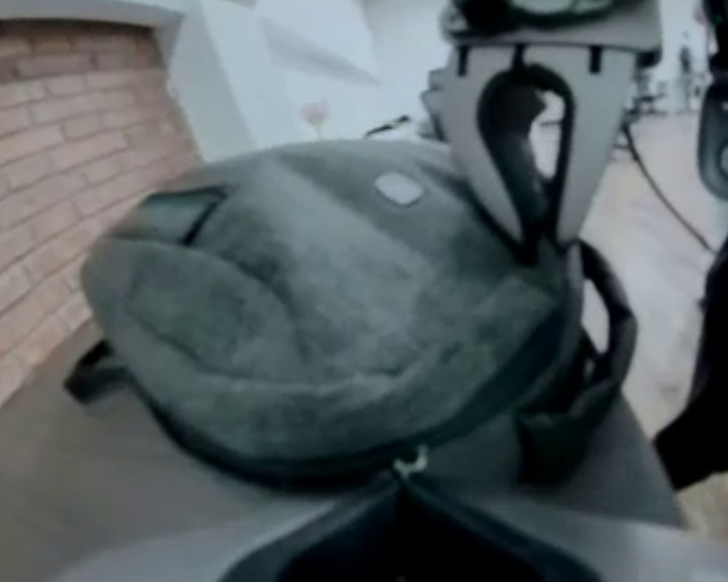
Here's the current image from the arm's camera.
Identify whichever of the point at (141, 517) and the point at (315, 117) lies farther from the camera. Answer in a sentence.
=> Measured from the camera, the farther of the point at (141, 517) and the point at (315, 117) is the point at (315, 117).
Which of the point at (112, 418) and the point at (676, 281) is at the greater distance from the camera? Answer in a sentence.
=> Depth comparison of the point at (112, 418) and the point at (676, 281): the farther is the point at (676, 281).
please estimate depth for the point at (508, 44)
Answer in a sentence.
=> The distance from the camera to the point at (508, 44) is 120 millimeters.
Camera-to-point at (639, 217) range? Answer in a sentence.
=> From the lens, the point at (639, 217) is about 1839 millimeters away.
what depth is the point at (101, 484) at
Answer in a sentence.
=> Looking through the camera, the point at (101, 484) is about 189 millimeters away.
